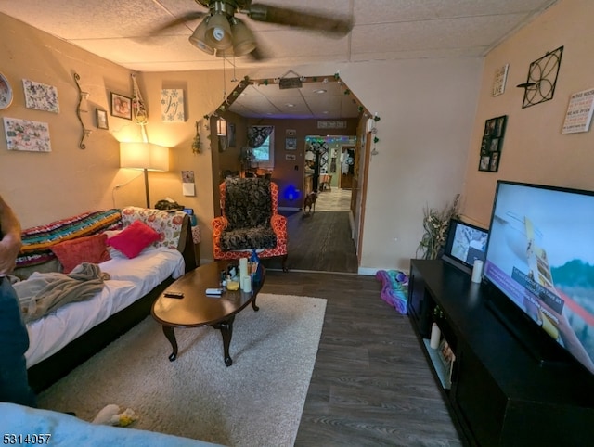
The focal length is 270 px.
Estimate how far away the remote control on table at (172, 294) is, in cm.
191.4
